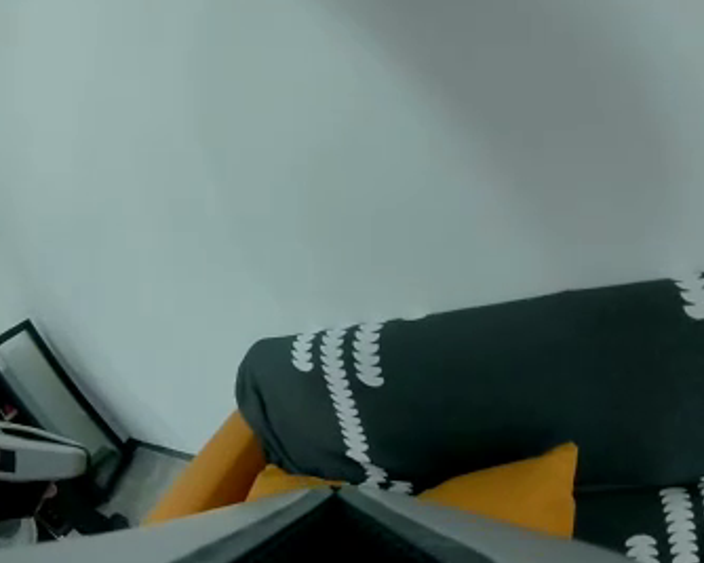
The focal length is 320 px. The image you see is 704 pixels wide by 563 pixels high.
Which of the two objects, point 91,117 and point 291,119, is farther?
point 91,117

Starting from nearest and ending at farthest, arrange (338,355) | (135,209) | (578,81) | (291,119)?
(578,81), (291,119), (338,355), (135,209)

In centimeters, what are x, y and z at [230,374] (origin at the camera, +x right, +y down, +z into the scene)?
(-29.5, 22.3, 72.5)

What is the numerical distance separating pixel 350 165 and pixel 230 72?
9.23 inches

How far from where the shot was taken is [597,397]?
33.8 centimetres

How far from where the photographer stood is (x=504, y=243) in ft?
1.30

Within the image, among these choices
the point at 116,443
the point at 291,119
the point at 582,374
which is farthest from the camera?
the point at 116,443

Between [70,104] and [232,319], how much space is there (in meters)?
0.64

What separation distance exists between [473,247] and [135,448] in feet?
6.46

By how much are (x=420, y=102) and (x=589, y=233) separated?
25.9 centimetres

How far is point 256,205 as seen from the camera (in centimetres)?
50.6

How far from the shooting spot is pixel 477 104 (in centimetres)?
34.4

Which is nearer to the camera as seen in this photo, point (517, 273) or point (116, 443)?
point (517, 273)

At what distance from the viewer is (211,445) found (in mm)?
543

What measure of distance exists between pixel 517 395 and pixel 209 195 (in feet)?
1.89

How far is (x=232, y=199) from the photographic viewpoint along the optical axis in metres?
0.52

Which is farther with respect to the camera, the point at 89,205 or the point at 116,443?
the point at 116,443

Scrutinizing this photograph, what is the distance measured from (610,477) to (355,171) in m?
0.58

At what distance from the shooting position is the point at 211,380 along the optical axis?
0.77 metres

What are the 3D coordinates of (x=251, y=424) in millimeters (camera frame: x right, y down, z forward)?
(-200, 283, 580)

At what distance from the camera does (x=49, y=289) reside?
95.5cm

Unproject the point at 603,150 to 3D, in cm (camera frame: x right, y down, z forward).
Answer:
(28.8, -15.7, 30.9)

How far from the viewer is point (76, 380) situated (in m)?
1.26
